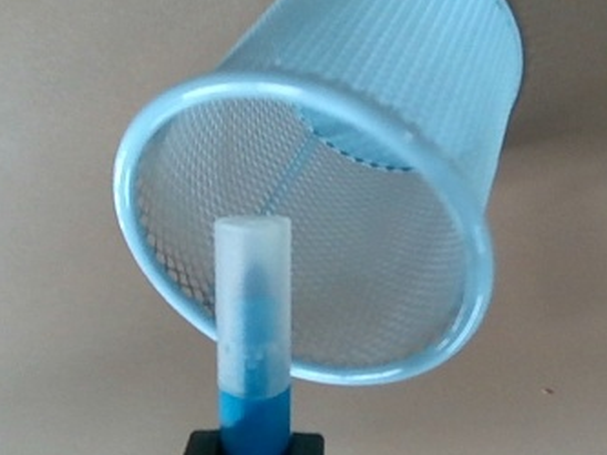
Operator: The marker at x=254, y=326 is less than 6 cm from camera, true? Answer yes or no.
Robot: No
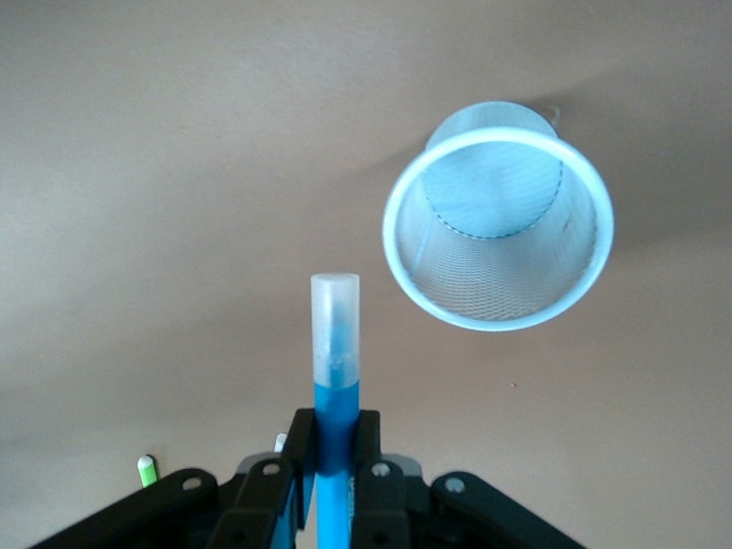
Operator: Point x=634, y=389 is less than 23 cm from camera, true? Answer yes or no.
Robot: No
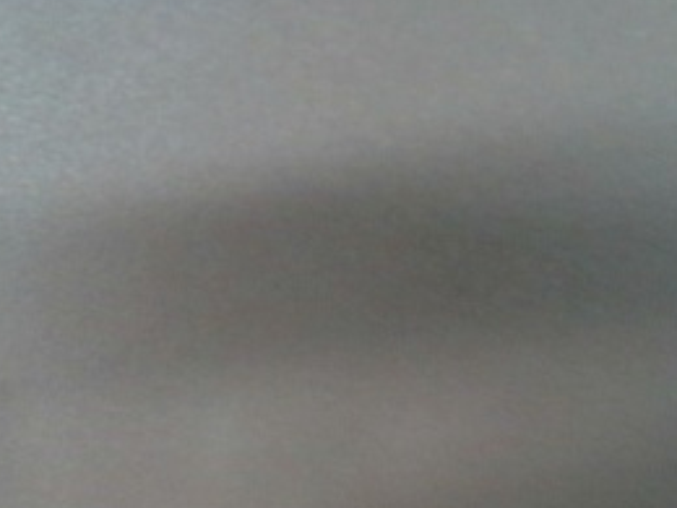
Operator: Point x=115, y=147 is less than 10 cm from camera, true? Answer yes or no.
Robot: No
